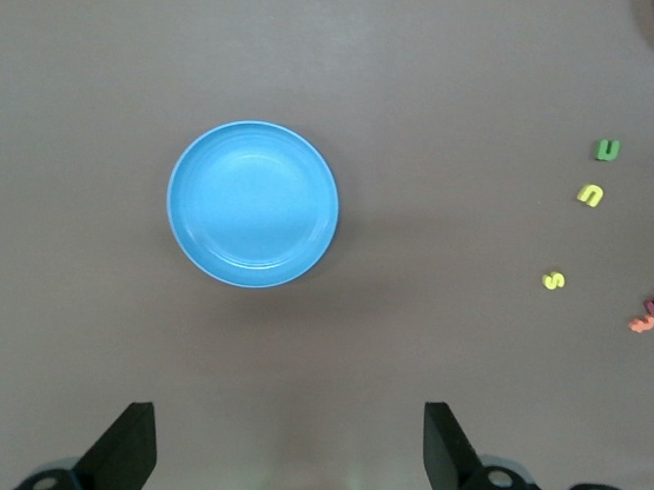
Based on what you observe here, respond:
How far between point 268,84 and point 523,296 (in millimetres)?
417

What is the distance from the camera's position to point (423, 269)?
581 mm

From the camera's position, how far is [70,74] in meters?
0.499

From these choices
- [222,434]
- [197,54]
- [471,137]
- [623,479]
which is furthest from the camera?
[623,479]

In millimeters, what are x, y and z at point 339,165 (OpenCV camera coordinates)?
(15, -94, 542)

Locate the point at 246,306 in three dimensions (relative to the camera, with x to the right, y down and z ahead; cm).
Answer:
(-10.2, 7.9, 58.2)

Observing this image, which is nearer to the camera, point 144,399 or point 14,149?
point 14,149

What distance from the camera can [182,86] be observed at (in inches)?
20.03

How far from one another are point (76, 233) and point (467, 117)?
0.489 meters

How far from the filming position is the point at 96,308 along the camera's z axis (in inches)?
22.55

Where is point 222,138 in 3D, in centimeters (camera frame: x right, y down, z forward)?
(-11.9, -12.1, 51.3)

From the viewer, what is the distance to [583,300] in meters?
0.605

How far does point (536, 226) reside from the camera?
1.885 ft

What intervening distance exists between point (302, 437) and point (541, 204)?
17.51 inches

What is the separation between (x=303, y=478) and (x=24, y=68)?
63.5 centimetres

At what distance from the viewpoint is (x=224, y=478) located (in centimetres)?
65.2

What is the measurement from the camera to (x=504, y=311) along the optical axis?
0.603 metres

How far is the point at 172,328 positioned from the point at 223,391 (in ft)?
0.366

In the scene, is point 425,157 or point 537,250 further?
point 537,250

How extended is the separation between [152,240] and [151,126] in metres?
0.136

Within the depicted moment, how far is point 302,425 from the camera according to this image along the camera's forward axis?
63.4 cm

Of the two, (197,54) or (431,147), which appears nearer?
(197,54)

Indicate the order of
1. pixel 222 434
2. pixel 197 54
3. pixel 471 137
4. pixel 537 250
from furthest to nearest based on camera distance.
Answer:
pixel 222 434 → pixel 537 250 → pixel 471 137 → pixel 197 54
